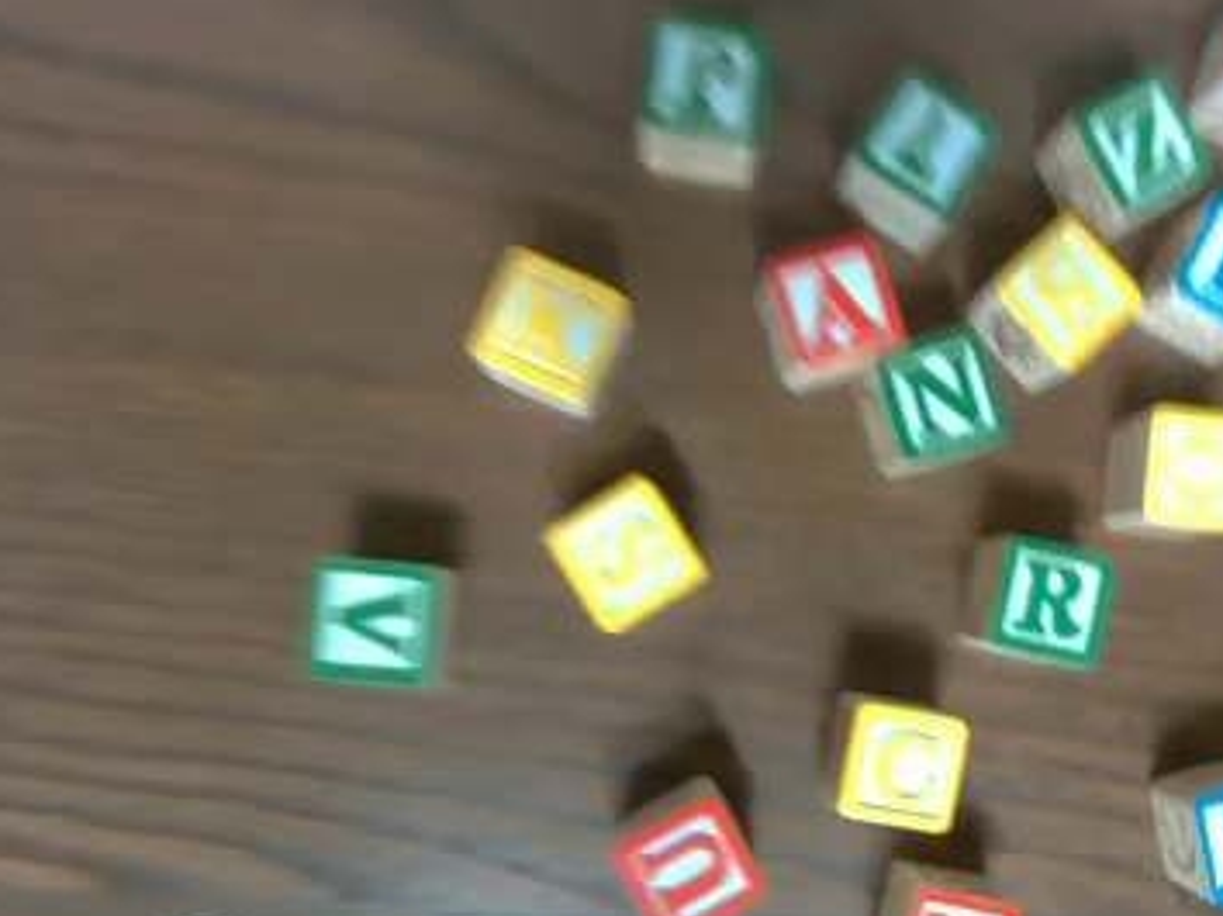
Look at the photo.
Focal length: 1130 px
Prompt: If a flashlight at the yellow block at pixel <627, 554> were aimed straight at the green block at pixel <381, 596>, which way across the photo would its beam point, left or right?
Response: left

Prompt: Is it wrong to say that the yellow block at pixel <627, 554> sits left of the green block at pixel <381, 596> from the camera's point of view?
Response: yes

